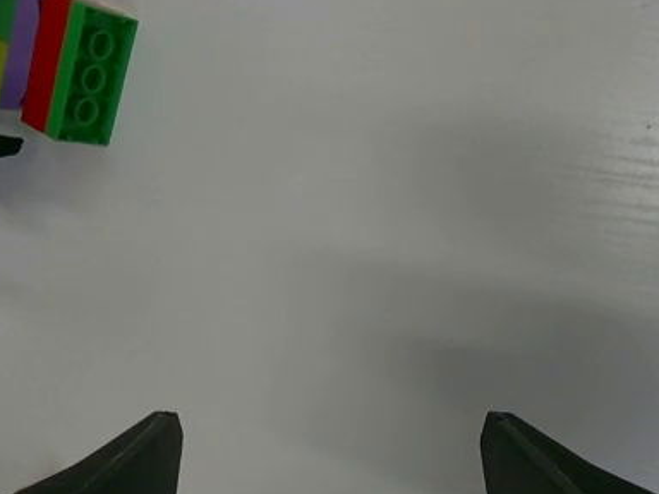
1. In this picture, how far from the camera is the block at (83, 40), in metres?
The depth is 0.307 metres.
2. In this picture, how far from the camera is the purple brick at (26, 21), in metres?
The depth is 0.316 metres.
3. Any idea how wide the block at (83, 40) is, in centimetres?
It measures about 4.1 centimetres.
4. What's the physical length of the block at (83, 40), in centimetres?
It's 6.4 centimetres long.
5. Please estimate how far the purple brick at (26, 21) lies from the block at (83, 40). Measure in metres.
Just about 0.035 metres.
